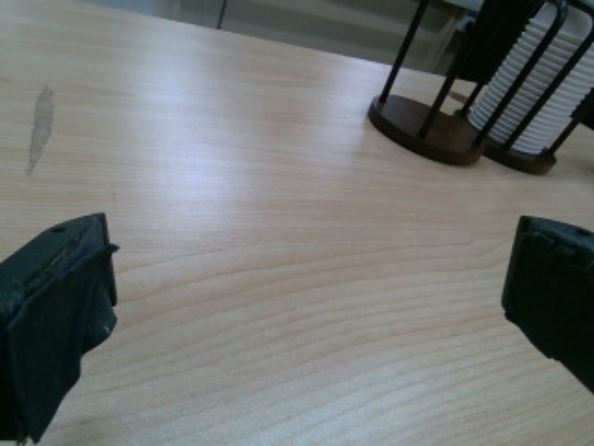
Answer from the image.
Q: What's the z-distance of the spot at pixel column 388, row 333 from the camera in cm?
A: 17.2
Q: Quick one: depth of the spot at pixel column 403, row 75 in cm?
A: 54.4
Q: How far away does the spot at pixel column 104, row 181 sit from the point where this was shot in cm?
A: 18.7
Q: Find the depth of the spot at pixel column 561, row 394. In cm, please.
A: 17.8
